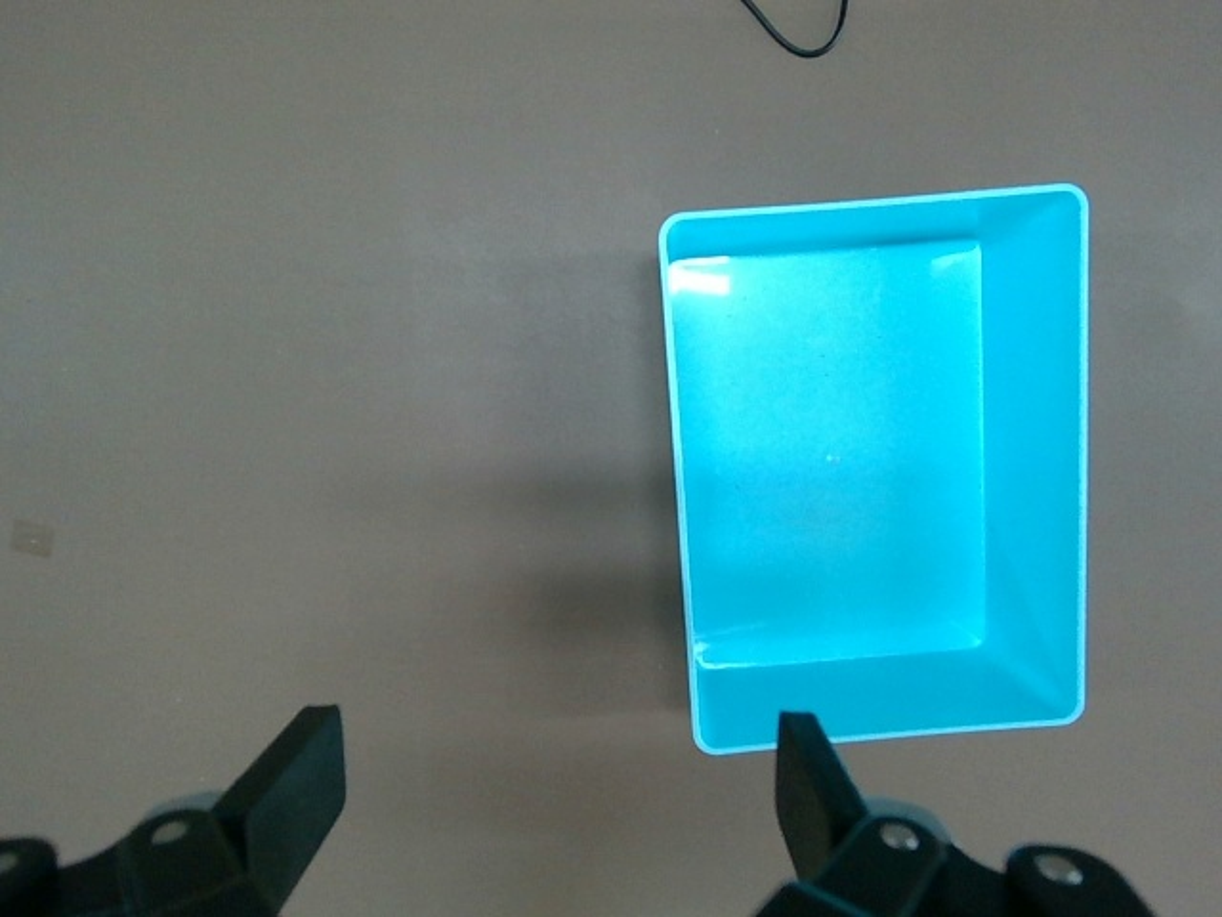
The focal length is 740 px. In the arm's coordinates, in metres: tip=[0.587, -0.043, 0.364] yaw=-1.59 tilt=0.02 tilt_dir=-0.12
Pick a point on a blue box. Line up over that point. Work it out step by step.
Blue box: at (875, 358)
Spot straight below the gripper: (594, 495)
Offset right in the image ≈ 0.199 m
Offset up in the image ≈ 0.095 m
Image right, in the arm's axes = (cos(yaw), sin(yaw)) = (cos(-1.59), sin(-1.59)) = (-0.019, -1.000)
Image up, in the arm's axes = (-sin(yaw), cos(yaw)) = (1.000, -0.019)
Move = offset right × image right + offset up × image up = 0.199 × (-0.019, -1.000) + 0.095 × (1.000, -0.019) = (0.091, -0.201) m
New position = tip + move = (0.587, -0.043) + (0.091, -0.201) = (0.678, -0.244) m
Length of the move = √(0.091² + (-0.201)²) = 0.221 m
Lined up before moving (within 0.02 m)? 0.221 ≥ 0.02, so no
